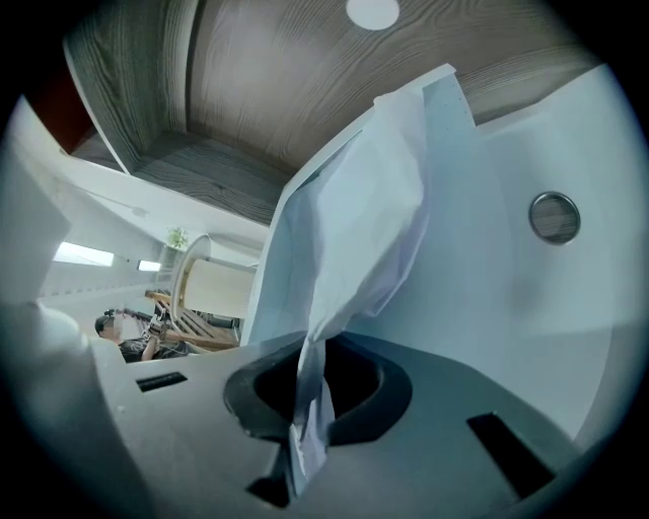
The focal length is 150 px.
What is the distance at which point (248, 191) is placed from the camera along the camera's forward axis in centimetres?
25.7

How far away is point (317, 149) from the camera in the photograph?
23.3cm

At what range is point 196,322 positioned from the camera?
2.518 m

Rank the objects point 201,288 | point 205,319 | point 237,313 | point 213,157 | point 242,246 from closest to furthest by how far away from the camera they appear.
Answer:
point 213,157
point 201,288
point 237,313
point 242,246
point 205,319

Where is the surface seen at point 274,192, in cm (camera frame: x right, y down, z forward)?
(-10.1, -13.2, 28.4)

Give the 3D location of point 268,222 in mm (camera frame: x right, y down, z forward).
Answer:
(-107, -68, 277)

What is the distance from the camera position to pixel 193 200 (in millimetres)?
204

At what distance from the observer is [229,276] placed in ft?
2.482

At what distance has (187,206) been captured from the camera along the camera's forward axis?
22.24 inches

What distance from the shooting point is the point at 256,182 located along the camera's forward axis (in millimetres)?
265

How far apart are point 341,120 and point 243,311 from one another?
2.942 ft

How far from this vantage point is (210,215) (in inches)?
25.29

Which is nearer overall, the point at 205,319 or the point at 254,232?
the point at 254,232

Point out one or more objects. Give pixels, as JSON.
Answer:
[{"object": "small round metal disc", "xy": [554, 218]}]

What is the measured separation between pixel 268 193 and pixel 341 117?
18.6 cm

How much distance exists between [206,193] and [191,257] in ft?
2.102

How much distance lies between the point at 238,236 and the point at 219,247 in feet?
1.704

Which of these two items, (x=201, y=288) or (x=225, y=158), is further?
(x=201, y=288)
